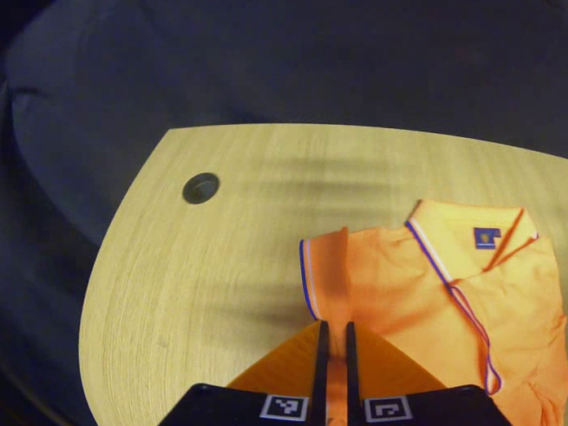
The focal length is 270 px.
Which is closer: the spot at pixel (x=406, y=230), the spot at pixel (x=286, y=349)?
The spot at pixel (x=286, y=349).
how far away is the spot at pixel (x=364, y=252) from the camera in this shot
0.264 m.
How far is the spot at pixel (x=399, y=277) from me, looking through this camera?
0.237 m.
